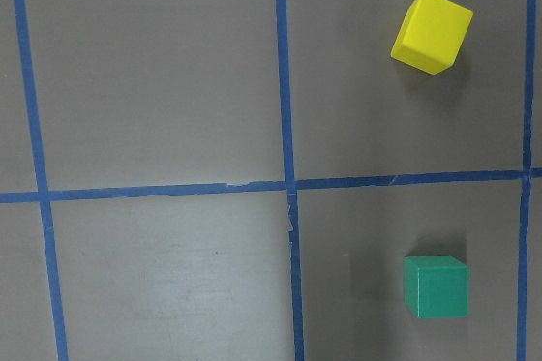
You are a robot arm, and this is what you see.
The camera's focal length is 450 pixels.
Before I do anything, I need to know how wide the green cube located at (435, 286) is.
6 centimeters
Q: distance between the green cube located at (435, 286) and the yellow cube located at (431, 30)?
23 centimeters
